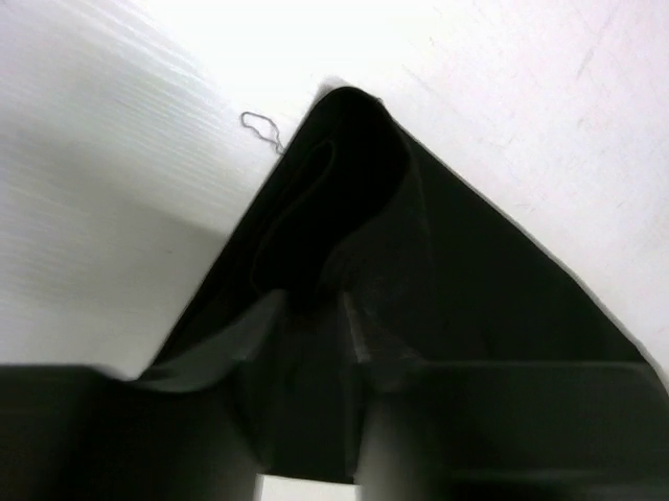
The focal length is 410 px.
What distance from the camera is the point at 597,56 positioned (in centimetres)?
20.6

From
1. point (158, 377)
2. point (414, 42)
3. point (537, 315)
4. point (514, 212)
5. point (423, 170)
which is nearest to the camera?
point (158, 377)

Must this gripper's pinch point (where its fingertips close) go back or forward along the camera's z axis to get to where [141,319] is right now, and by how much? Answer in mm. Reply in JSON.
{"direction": "forward", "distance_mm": 33}

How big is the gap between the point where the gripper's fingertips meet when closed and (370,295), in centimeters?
7.5

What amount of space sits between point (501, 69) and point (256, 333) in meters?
0.168

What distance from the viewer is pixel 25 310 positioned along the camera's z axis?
0.161m

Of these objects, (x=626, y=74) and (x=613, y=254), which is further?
(x=613, y=254)

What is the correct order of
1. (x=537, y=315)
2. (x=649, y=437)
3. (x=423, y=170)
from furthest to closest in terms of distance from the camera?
(x=537, y=315) → (x=423, y=170) → (x=649, y=437)

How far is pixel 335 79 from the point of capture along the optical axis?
0.162 metres

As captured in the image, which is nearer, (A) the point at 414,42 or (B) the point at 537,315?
(A) the point at 414,42

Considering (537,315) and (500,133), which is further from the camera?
(537,315)

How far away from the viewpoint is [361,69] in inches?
6.46

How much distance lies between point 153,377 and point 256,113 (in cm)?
11.4

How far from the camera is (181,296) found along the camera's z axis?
0.605 ft

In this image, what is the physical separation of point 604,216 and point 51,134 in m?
0.313

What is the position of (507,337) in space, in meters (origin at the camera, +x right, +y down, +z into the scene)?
(0.125, 0.058, 0.283)

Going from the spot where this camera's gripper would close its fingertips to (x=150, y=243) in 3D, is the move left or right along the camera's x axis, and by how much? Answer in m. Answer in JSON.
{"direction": "left", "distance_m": 0.067}

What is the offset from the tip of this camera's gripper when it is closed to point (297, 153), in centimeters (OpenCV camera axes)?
(-0.7, -5.9, 2.2)

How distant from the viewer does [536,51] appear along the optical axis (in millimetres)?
191

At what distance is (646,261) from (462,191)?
220 mm

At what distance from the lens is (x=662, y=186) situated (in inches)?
11.15

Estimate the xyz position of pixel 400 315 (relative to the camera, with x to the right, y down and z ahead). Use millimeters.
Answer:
(42, 35, 234)

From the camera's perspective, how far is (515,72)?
192 mm

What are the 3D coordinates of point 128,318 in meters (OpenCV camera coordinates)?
(-0.087, 0.028, 0.180)

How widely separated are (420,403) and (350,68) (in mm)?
152

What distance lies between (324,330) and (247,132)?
108 millimetres

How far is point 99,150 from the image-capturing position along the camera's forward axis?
0.144 m
